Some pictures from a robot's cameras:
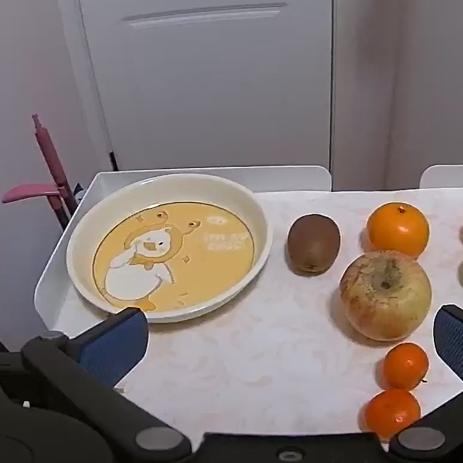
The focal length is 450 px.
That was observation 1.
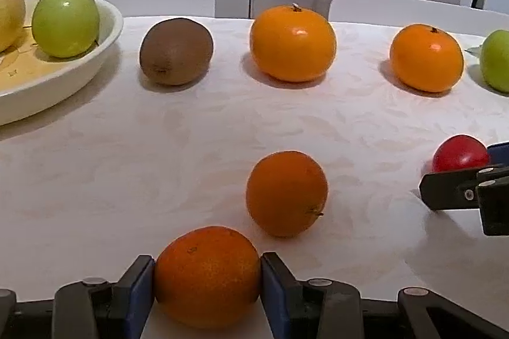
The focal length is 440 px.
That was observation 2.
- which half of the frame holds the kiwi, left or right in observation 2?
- Left.
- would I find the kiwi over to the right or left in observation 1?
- Right.
